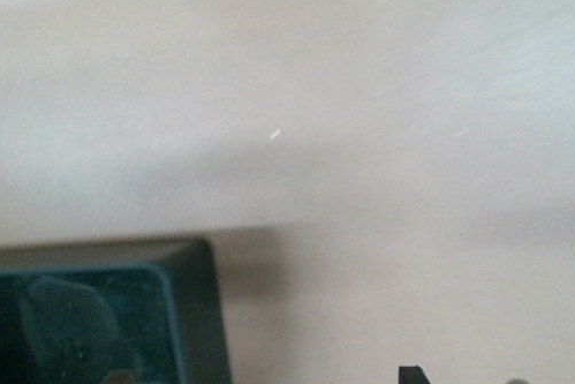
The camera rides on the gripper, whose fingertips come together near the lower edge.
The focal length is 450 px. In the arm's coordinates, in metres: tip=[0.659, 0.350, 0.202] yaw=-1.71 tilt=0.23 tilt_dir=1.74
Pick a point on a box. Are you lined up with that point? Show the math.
Box: at (29, 325)
Going straight down, the gripper lands at: (336, 238)
Error right in the picture ≈ -0.288 m
Error up in the picture ≈ -0.091 m
Picture right, in the arm's axes = (cos(yaw), sin(yaw)) = (cos(-1.71), sin(-1.71)) = (-0.139, -0.990)
Picture up, in the arm's axes = (-sin(yaw), cos(yaw)) = (0.990, -0.139)
Move = error right · picture right + error up · picture up = -0.288 · (-0.139, -0.990) + (-0.091) · (0.990, -0.139) = (-0.050, 0.298) m
Goal = tip + move = (0.659, 0.350) + (-0.050, 0.298) = (0.609, 0.648) m
Distance to move = √((-0.050)² + 0.298²) = 0.302 m
Lined up (within 0.02 m)? 0.302 ≥ 0.02, so no
